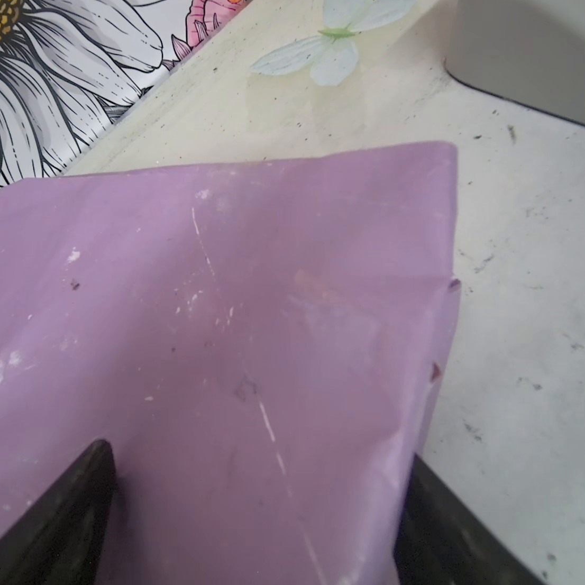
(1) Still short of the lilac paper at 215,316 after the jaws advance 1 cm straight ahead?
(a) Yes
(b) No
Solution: (a) Yes
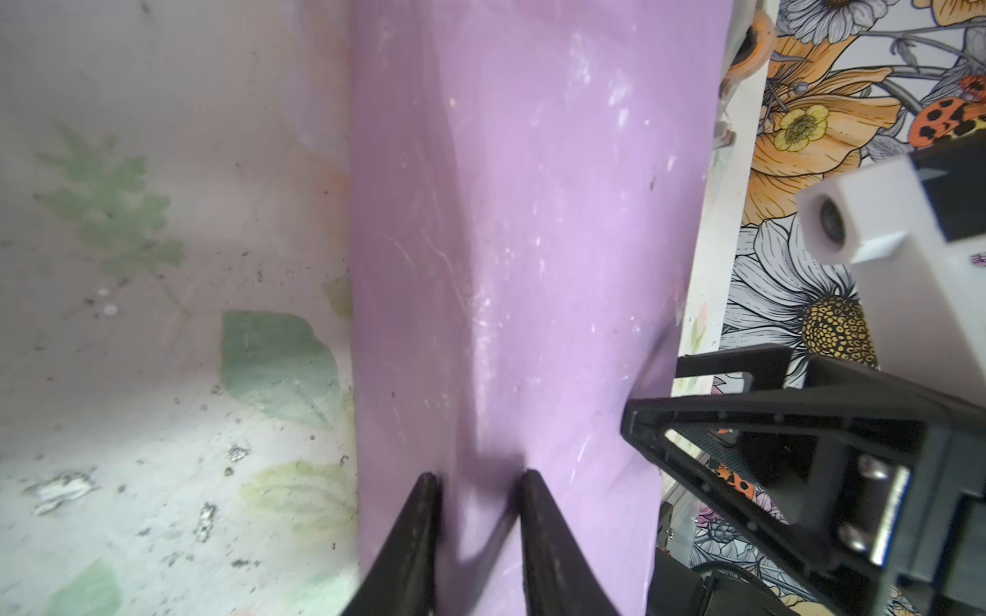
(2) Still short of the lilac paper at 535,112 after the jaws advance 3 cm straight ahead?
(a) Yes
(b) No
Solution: (b) No
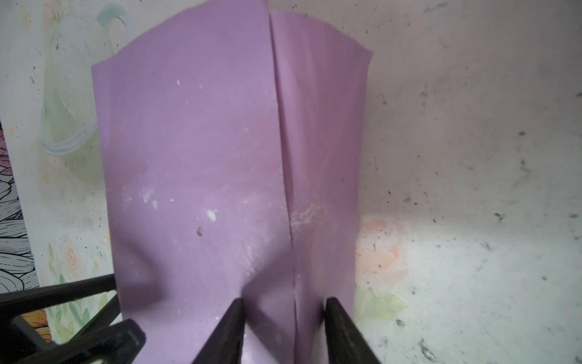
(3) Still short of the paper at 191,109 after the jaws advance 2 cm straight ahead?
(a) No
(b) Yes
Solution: (b) Yes
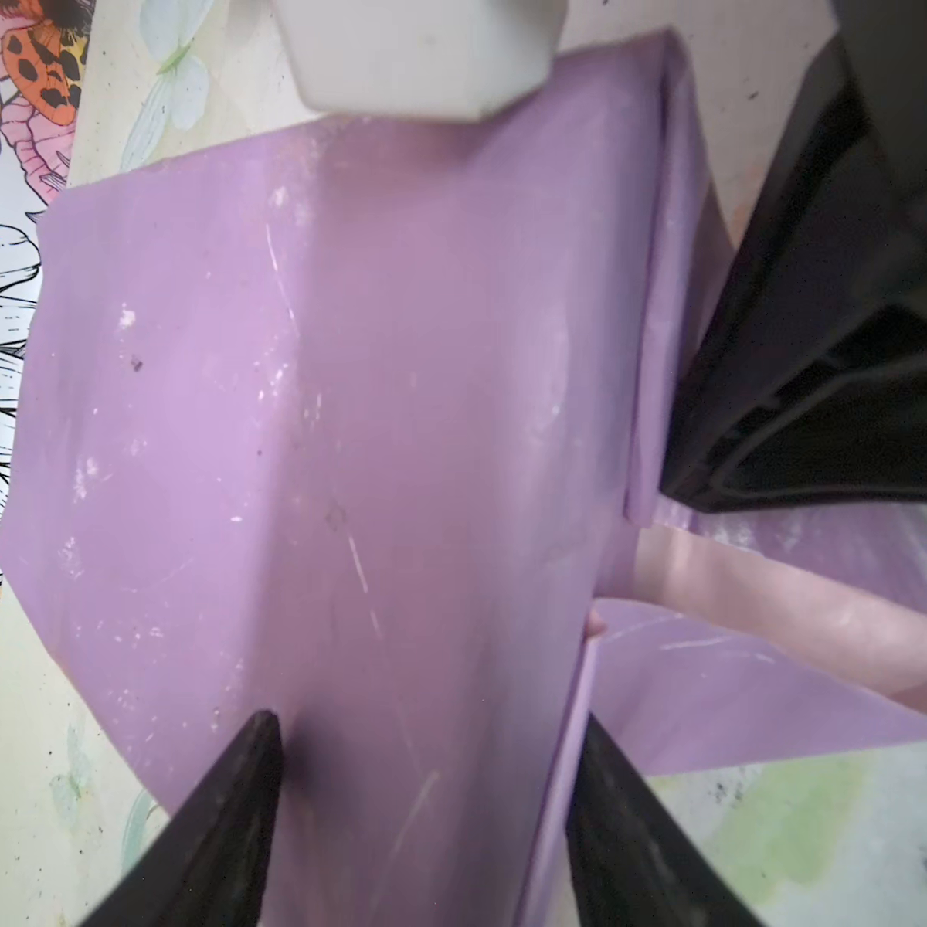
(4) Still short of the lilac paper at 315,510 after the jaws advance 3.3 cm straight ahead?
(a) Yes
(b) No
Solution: (b) No
